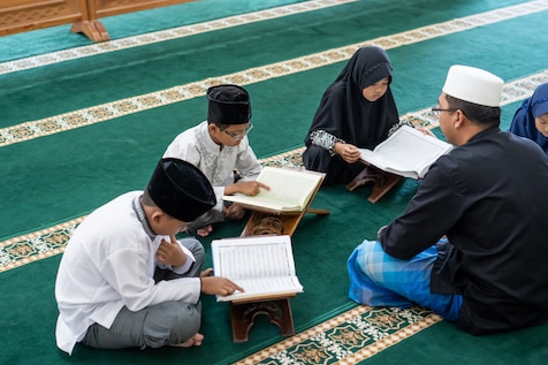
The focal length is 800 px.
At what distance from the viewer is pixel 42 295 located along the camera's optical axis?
2.92 metres

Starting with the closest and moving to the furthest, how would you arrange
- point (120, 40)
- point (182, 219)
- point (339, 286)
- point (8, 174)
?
point (182, 219) → point (339, 286) → point (8, 174) → point (120, 40)

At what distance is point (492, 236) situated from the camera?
2440 mm

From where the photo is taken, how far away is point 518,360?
97.7 inches

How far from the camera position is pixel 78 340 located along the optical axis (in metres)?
2.57

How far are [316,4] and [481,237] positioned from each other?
4354 mm

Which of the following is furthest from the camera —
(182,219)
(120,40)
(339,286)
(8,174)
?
(120,40)

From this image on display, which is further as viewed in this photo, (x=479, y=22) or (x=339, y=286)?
(x=479, y=22)

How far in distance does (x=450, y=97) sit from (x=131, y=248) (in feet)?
3.61

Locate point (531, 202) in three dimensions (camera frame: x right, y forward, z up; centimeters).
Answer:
(78, 239, -6)

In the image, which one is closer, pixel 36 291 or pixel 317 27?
pixel 36 291

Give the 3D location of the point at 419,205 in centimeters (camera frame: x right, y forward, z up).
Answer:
(46, 248, -7)

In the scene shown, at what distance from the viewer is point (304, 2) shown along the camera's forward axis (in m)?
6.52

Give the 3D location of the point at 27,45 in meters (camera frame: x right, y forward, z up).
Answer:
(-1.76, 5.71, 0.98)

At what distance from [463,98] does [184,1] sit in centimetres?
398

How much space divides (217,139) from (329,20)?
324cm

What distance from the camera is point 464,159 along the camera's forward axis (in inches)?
94.8

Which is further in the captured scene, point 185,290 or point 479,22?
point 479,22

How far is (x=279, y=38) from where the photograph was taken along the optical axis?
5.68 meters

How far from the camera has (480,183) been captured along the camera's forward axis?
7.87 ft

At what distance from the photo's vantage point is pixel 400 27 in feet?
19.2

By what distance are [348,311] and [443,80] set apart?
2445mm

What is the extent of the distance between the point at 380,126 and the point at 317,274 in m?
0.94
